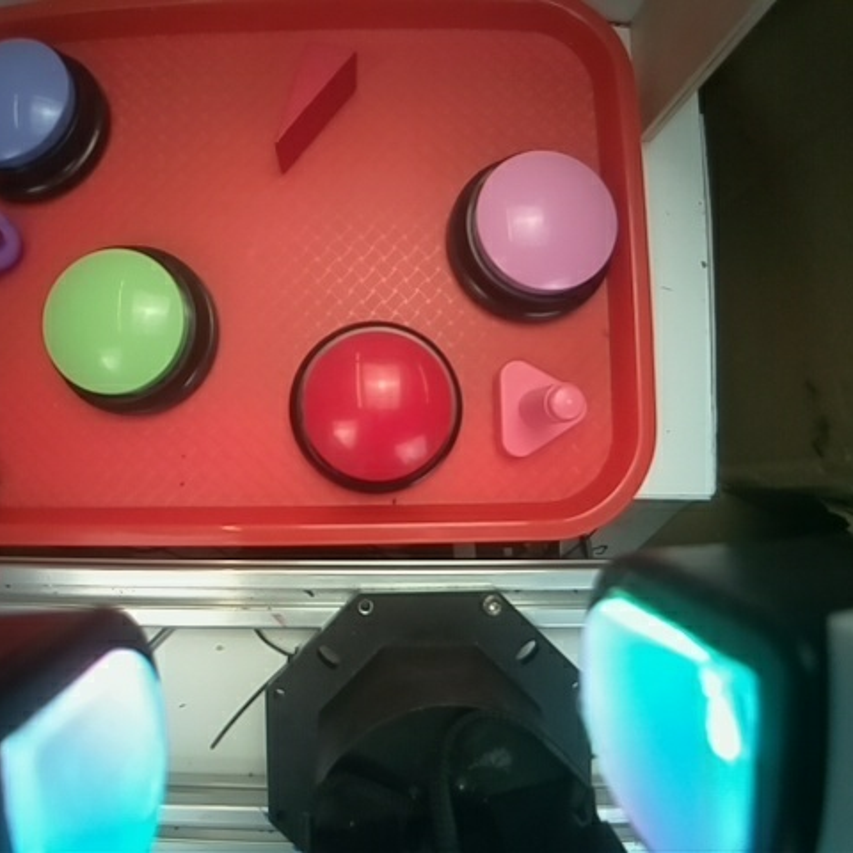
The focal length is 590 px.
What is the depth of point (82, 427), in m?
0.299
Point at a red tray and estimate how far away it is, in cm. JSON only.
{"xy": [285, 509], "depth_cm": 29.7}
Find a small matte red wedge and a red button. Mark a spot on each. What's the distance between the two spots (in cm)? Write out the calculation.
Small matte red wedge: pixel (315, 103), depth ≈ 28.9 cm
Red button: pixel (375, 402), depth ≈ 27.1 cm
Difference in the image plane ≈ 15.4 cm
Depth difference = 28.9 − 27.1 = 1.8 cm
Straight-line distance = √(difference in the image plane² + depth difference²) = √(15.4² + 1.8²) = 15.5 cm
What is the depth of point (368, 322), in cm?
30.0
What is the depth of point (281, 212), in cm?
30.7
